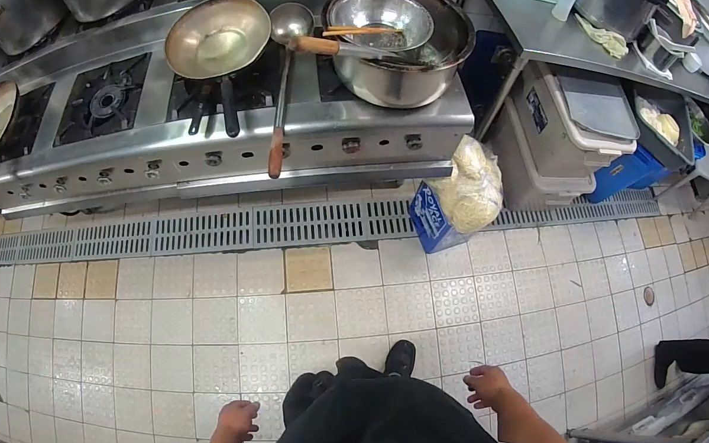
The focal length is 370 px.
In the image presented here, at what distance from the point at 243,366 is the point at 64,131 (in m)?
1.078

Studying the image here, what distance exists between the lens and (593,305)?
1477mm

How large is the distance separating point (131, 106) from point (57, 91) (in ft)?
1.173

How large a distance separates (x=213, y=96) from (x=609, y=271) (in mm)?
1925

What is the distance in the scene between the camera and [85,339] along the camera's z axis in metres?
1.264

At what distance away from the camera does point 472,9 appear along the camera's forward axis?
1426mm

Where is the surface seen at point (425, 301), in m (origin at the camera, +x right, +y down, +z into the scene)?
(0.296, 0.324, 1.452)

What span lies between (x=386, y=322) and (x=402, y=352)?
0.136 metres

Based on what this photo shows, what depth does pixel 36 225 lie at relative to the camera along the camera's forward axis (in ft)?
4.739

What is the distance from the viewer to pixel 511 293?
4.860ft

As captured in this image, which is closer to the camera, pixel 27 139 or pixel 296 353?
pixel 27 139

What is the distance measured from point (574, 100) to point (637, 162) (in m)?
0.523

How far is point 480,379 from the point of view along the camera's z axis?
24.59 inches

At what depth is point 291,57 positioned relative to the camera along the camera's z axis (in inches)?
34.91

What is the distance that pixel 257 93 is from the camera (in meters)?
0.852

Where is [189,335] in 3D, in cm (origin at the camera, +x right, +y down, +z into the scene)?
(-67.5, 47.1, 134.4)

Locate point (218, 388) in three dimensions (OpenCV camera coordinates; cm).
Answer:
(-52.2, 65.4, 124.8)

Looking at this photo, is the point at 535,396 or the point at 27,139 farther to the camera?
the point at 535,396

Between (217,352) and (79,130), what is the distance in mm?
989

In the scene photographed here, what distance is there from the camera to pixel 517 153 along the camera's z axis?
155.5cm
